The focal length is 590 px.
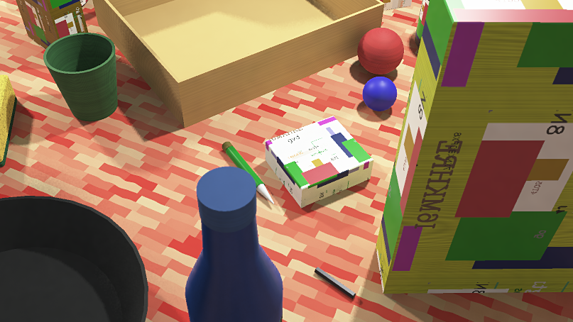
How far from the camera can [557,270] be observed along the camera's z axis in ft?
1.637

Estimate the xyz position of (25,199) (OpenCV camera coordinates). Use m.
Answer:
(-0.234, 0.035, 0.530)

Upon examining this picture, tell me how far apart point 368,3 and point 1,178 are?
0.477 meters

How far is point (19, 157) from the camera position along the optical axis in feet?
2.057

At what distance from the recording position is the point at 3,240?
0.536 m

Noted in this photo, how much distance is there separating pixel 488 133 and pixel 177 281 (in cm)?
29.6

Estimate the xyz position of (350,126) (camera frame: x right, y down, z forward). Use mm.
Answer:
(73, -39, 671)

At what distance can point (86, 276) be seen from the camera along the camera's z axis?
521 millimetres

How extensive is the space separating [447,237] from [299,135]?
209 mm

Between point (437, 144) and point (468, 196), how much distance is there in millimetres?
62

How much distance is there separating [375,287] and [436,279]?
54mm

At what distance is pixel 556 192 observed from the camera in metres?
0.425

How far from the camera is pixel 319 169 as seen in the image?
22.93 inches

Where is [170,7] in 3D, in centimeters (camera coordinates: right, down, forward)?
(-16.3, -21.7, 83.1)

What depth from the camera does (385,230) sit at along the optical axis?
0.509m

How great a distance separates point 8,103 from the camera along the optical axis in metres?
0.656

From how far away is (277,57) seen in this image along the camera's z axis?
0.681 meters

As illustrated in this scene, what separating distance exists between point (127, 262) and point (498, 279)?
0.316 m
